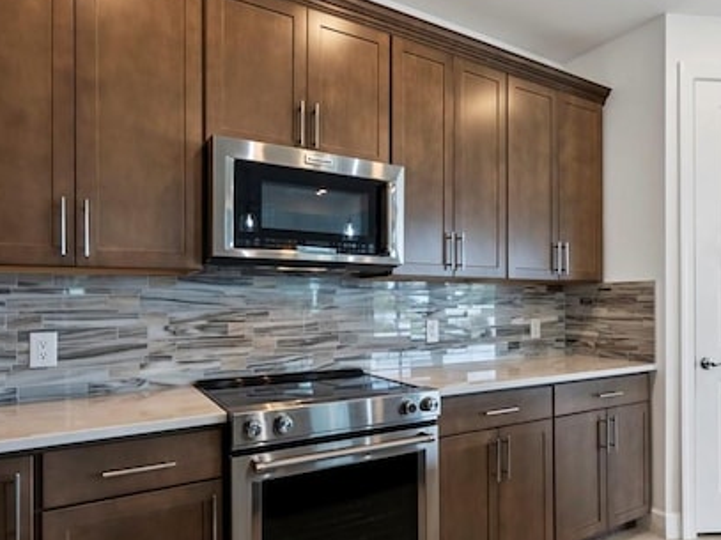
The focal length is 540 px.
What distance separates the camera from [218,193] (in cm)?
201

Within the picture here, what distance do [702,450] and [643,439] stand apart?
294 millimetres

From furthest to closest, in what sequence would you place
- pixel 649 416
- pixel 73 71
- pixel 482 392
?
pixel 649 416
pixel 482 392
pixel 73 71

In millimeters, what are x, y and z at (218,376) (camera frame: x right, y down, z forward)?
(-597, 461, 2389)

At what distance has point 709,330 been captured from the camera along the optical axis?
2733mm

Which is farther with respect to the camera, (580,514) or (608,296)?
(608,296)

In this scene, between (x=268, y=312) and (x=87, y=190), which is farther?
(x=268, y=312)

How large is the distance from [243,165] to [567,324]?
2362mm

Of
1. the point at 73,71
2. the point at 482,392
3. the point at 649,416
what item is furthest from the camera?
the point at 649,416

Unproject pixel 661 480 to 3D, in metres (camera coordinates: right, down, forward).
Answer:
(1.63, 1.14, 2.74)

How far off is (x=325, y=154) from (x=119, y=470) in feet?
4.27

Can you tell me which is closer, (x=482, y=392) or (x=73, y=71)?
(x=73, y=71)

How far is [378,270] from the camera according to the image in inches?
94.6

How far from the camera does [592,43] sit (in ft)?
10.6

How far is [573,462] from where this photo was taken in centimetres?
251

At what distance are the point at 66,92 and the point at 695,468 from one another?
325 centimetres

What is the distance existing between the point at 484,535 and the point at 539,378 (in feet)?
2.36

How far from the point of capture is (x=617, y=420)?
268 centimetres

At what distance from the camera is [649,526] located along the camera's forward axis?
9.10 ft

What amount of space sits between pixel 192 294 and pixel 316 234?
61 centimetres

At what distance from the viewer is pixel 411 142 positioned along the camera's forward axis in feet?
8.30

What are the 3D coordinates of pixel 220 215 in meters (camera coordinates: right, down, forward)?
(-0.49, -0.19, 2.00)

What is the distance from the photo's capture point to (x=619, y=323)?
9.98ft
